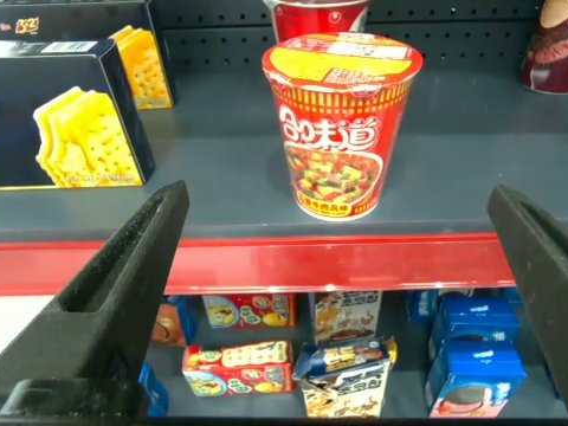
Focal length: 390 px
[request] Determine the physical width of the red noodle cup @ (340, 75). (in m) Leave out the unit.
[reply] 0.069
